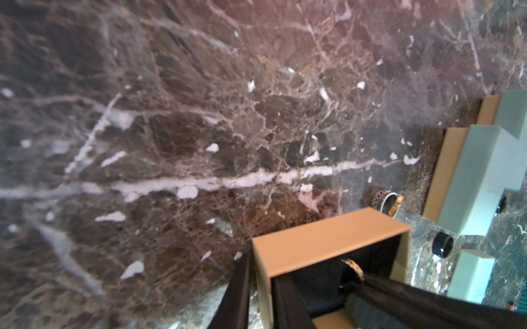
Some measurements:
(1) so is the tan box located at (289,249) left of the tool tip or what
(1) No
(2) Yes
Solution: 1
